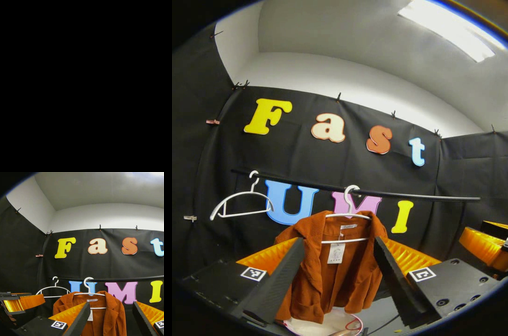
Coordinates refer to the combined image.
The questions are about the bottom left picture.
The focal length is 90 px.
Depth-wise, the black rail at (132, 279) or the point at (115, 216): which comes first?
Answer:
Pretty sure it's the black rail at (132, 279).
In terms of distance from the camera, does the point at (38, 270) exceed the point at (147, 200)? Write 1 for yes and 0 for no.
Answer:
0
Work out which of the point at (154, 218) and the point at (101, 256) is closer to the camera.
Answer:
Should be the point at (101, 256).
Can you tell if the point at (143, 226) is more than 0.6 m away from the camera? Write 1 for yes and 0 for no.
Answer:
1
